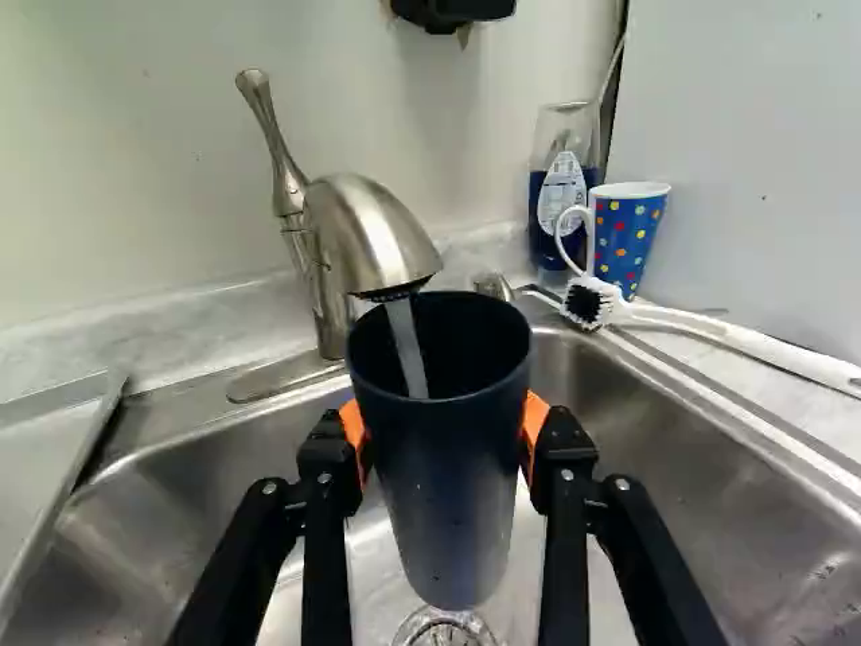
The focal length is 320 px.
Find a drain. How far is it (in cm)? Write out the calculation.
Position in the image: (432, 626)
Edges: (401, 625), (486, 625)
Apparent span = 486 - 401 = 85 px
Physical span ≈ 9.1 cm
Depth = focal length × physical span / apparent span = 320 × 9.1 / 85 = 34.3 cm
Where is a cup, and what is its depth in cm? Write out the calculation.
Position in the image: (623, 216)
Edges: (564, 212), (651, 243)
Apparent span = √((651 - 564)² + (243 - 212)²) = 92 px
Physical span ≈ 11.2 cm
Depth = focal length × physical span / apparent span = 320 × 11.2 / 92 = 39.0 cm
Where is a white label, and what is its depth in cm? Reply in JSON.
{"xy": [563, 189], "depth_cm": 43.2}
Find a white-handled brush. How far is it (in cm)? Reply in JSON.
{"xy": [593, 303], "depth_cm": 37.9}
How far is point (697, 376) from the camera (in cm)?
31.6
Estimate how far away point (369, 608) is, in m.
0.357
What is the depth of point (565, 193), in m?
0.433
